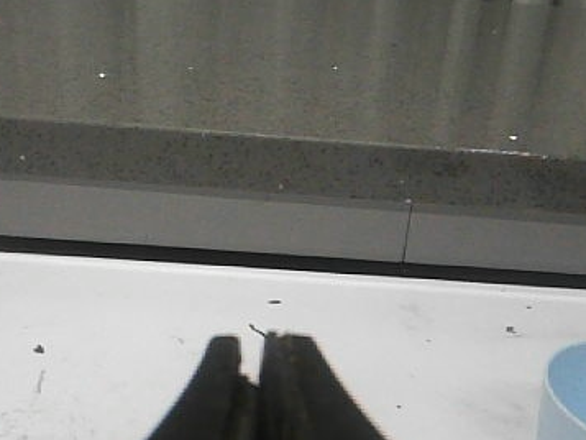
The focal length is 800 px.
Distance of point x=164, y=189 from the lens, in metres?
0.529 m
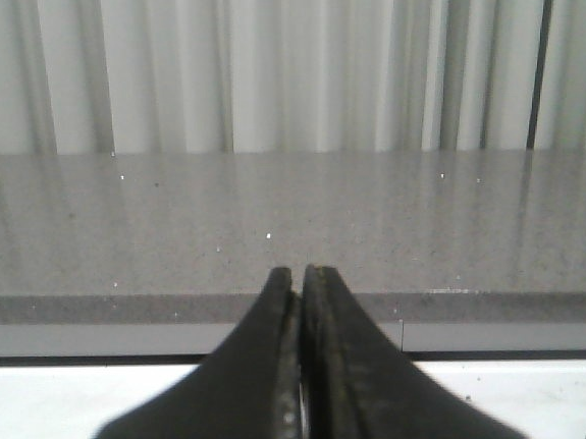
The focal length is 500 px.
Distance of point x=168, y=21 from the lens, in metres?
1.091 m
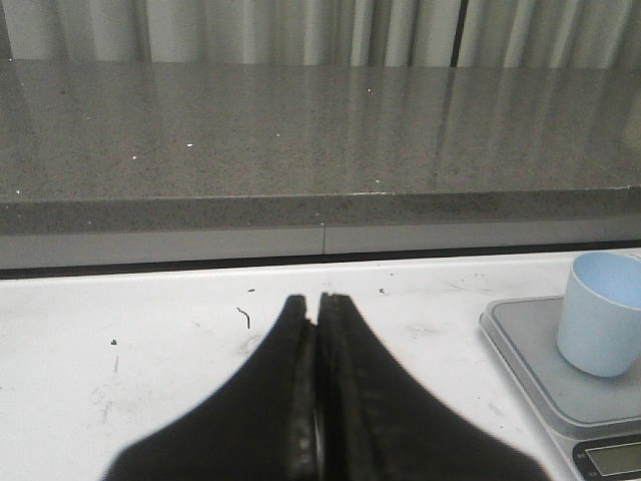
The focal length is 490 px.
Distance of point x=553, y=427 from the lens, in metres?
0.380 m
